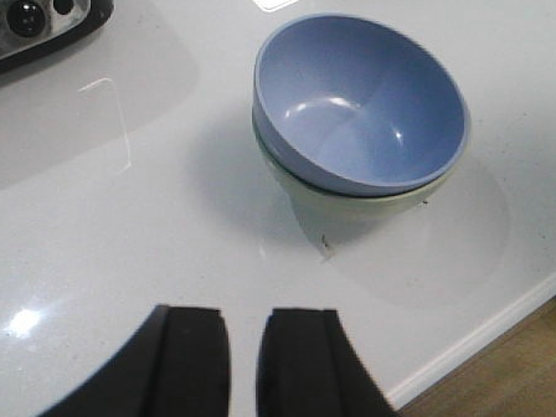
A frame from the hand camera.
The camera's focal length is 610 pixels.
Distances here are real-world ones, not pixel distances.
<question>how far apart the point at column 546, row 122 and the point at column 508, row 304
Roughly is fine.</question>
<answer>About 156 mm apart.</answer>
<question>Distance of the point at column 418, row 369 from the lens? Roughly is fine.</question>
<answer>I'd say 348 mm.</answer>
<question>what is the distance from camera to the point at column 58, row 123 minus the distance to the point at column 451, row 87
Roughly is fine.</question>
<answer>It's 63 mm farther away.</answer>
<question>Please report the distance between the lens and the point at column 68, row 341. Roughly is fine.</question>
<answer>Close to 355 mm.</answer>
